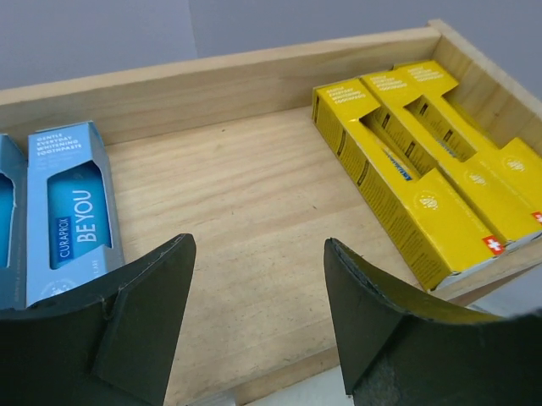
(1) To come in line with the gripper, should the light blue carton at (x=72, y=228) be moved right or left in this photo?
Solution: right
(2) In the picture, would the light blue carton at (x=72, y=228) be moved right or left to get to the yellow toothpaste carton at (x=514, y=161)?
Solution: right
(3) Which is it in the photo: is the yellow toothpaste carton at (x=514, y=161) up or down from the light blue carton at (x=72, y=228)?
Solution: up
